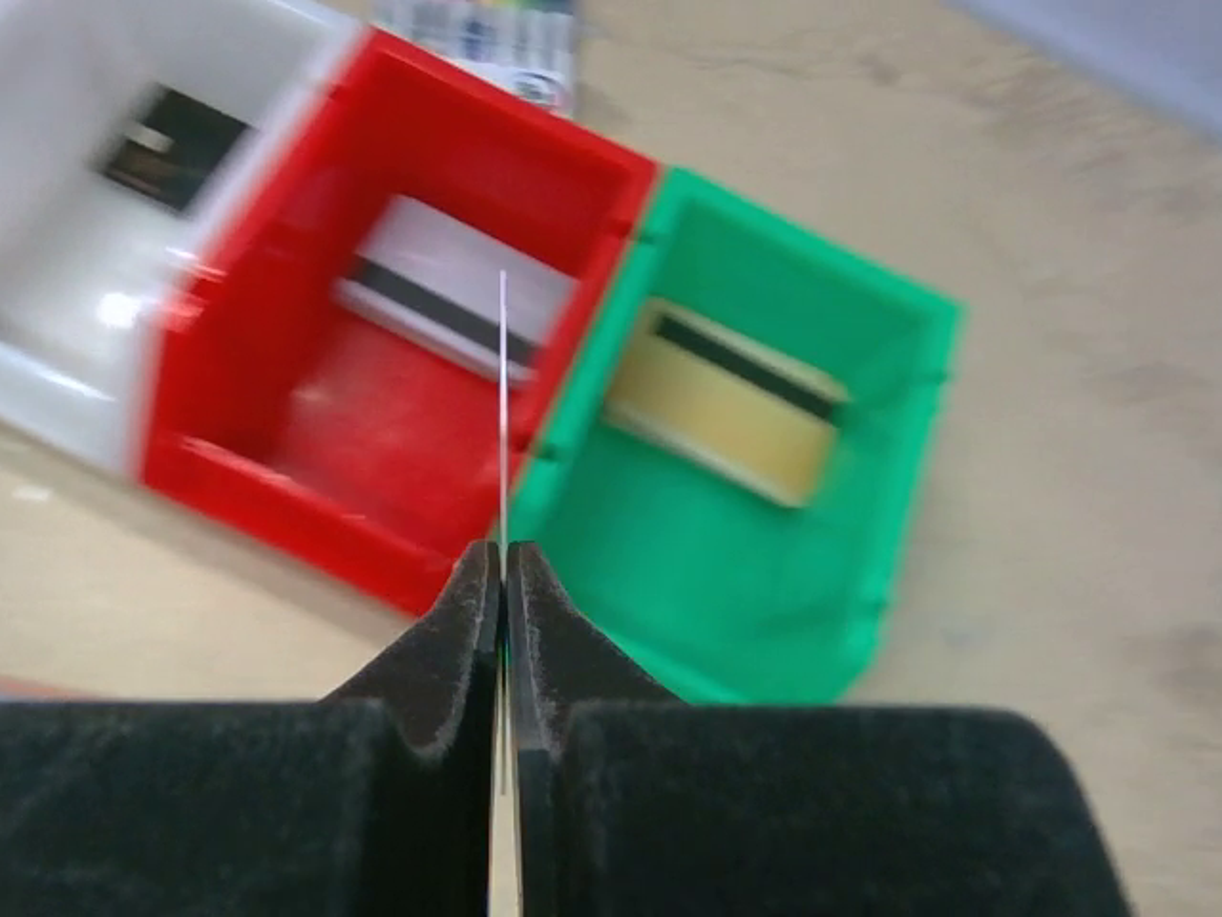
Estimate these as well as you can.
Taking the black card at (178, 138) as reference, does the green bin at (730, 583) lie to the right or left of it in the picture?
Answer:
Right.
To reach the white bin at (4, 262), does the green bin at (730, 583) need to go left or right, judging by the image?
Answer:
Left.
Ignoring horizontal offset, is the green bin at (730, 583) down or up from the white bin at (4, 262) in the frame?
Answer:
Down.
